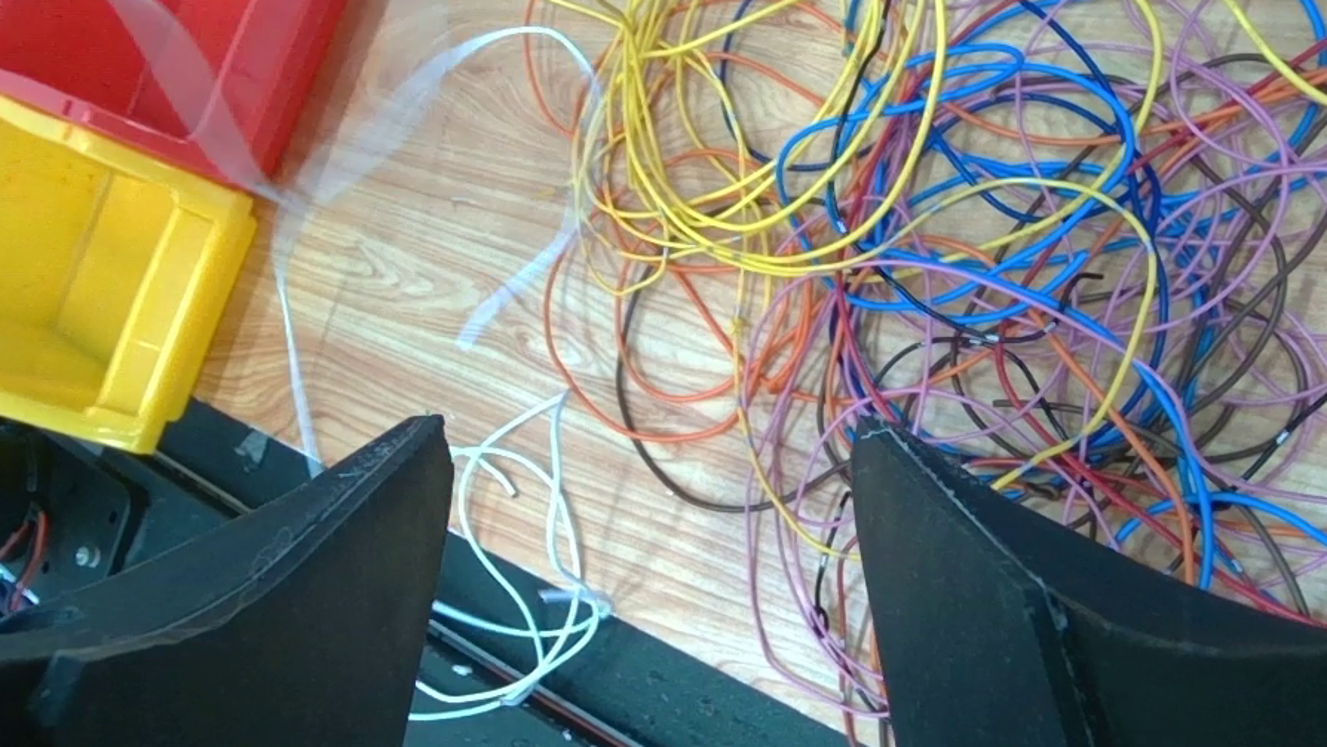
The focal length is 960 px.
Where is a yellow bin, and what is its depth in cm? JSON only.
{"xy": [64, 260], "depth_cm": 51.1}
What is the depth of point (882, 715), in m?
0.251
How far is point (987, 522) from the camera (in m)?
0.099
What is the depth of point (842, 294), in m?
0.265
